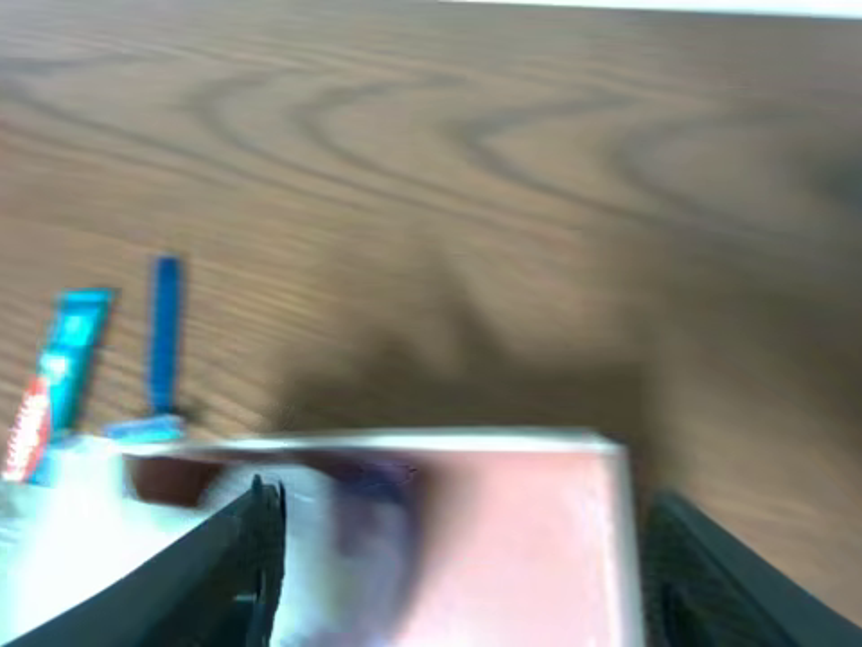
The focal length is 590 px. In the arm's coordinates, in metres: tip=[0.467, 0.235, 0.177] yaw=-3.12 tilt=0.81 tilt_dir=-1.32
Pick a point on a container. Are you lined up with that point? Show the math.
Container: pixel (548, 522)
Going straight down, the gripper lands at: (559, 535)
Offset right in the image ≈ -0.004 m
Offset up in the image ≈ 0.006 m
Image right, in the arm's axes = (cos(yaw), sin(yaw)) = (cos(-3.12), sin(-3.12)) = (-1.000, -0.022)
Image up, in the arm's axes = (-sin(yaw), cos(yaw)) = (0.022, -1.000)
Move = offset right * image right + offset up * image up = -0.004 * (-1.000, -0.022) + 0.006 * (0.022, -1.000) = (0.004, -0.006) m
Goal = tip + move = (0.467, 0.235) + (0.004, -0.006) = (0.471, 0.229) m
Distance to move = sqrt(0.004^2 + (-0.006)^2) = 0.007 m
Lined up (within 0.02 m)? 0.007 < 0.02, so yes
